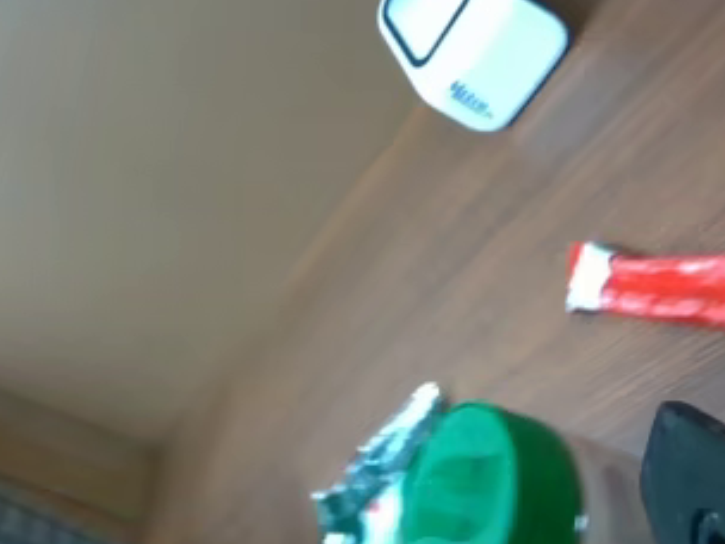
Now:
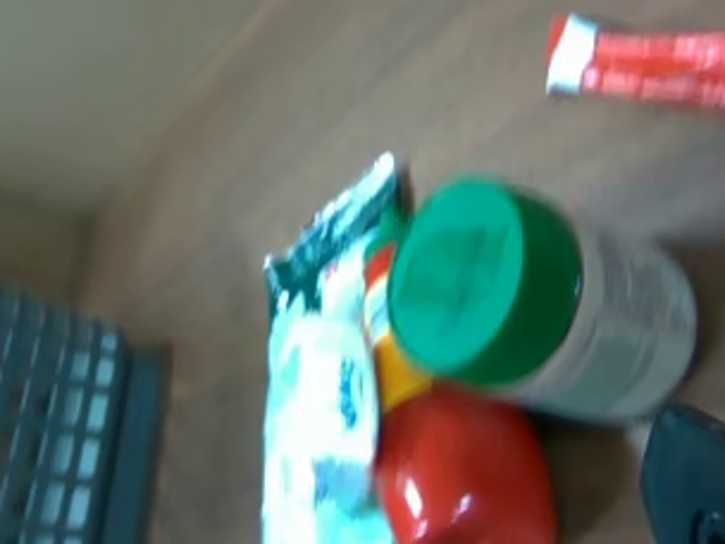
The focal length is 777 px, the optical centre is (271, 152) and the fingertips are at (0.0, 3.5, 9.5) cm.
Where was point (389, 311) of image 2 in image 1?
out of view
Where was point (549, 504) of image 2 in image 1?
out of view
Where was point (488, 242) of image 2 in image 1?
[485, 472]
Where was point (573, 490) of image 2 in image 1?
out of view
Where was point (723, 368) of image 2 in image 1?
out of view
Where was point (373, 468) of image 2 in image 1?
out of view
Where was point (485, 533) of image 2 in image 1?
out of view
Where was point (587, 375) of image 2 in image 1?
out of view
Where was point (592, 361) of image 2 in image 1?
out of view
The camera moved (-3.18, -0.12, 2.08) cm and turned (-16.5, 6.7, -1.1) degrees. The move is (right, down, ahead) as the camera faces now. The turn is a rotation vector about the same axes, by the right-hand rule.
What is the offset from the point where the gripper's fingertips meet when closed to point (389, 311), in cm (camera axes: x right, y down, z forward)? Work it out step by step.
In image 1: out of view, so can't triangulate
Depth ≈ 27.0 cm
Right of the camera = (x - centre x) · depth / focal length = (389 - 271) · 27.0 / 777 = 4.1 cm
Down from the camera = (y - centre y) · depth / focal length = (311 - 152) · 27.0 / 777 = 5.5 cm
From the fingertips = (right, down, depth) - fingertips = (4.1, 5.5, 27.0) - (0.0, 3.5, 9.5) = (4.1, 2.0, 17.5) cm
If I closed now, would that point be between the fingertips? no
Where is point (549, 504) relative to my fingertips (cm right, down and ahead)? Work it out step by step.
In image 1: out of view, so can't triangulate
Depth ≈ 26.6 cm
Right of the camera ≈ 9.6 cm
Down from the camera ≈ 12.2 cm
From the fingertips = (right, down, depth) - fingertips = (9.6, 12.2, 26.6) - (0.0, 3.5, 9.5) = (9.6, 8.7, 17.1) cm
If I closed now, would that point be between the fingertips? no
